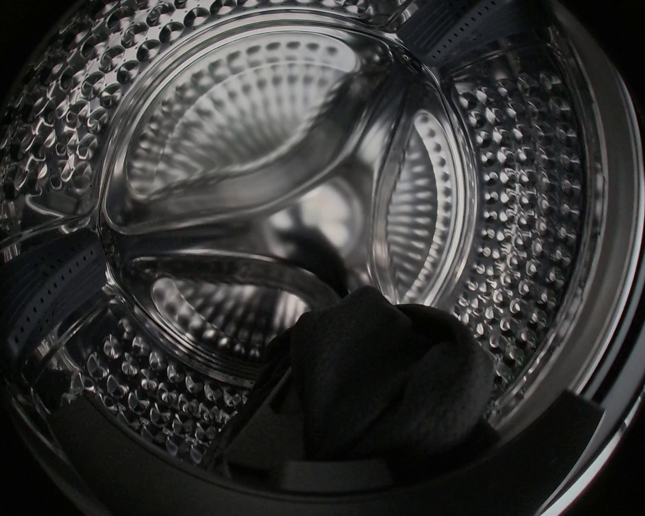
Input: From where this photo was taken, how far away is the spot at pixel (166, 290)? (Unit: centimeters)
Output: 14.3
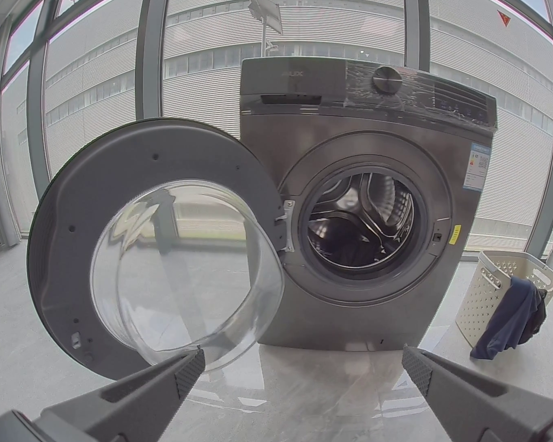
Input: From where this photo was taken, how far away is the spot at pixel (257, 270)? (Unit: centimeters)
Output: 37.0
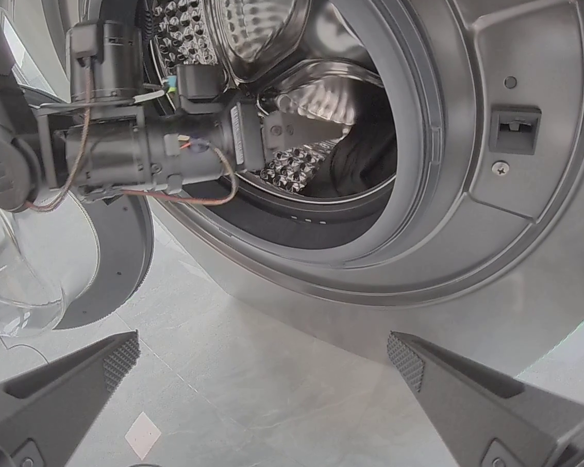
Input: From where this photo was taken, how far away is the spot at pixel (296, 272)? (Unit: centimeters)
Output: 31.9
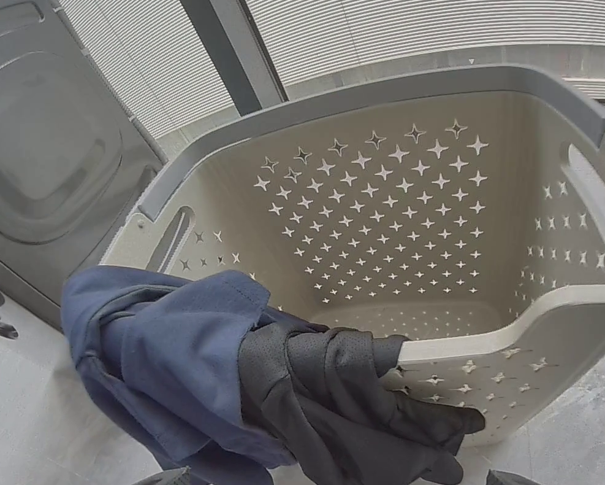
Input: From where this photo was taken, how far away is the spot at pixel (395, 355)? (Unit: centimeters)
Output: 13.4
